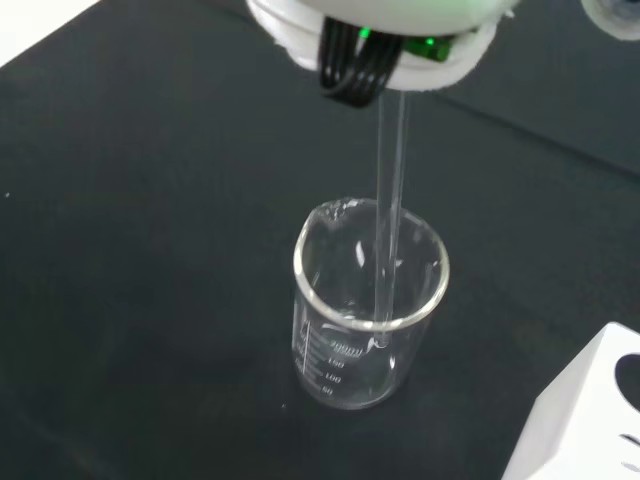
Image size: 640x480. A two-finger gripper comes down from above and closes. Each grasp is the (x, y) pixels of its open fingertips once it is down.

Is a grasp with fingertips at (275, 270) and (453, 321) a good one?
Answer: Yes

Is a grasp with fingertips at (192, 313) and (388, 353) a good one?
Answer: No

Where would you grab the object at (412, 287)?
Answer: [[272, 270], [456, 317]]

